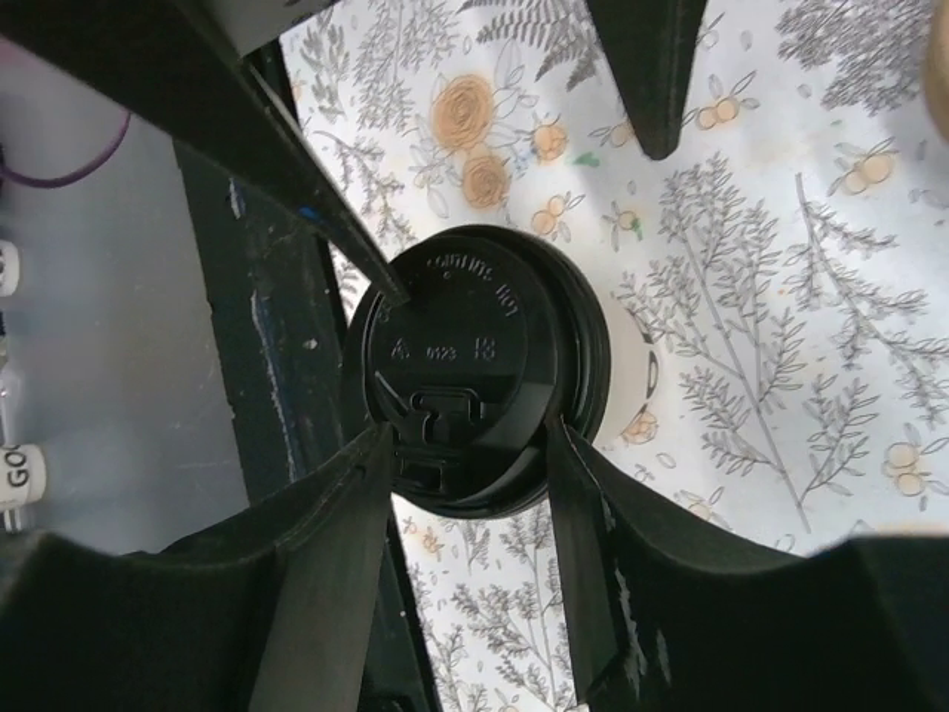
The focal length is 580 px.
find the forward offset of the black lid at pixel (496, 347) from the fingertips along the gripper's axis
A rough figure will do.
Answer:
Around 1 inch forward.
